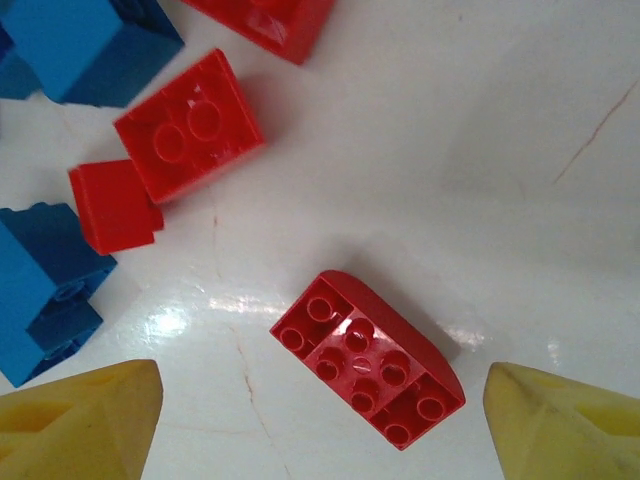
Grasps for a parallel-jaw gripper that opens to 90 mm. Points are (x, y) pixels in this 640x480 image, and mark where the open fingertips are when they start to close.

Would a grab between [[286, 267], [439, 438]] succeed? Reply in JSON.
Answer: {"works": true}

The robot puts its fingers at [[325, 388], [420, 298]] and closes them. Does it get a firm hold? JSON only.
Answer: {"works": true}

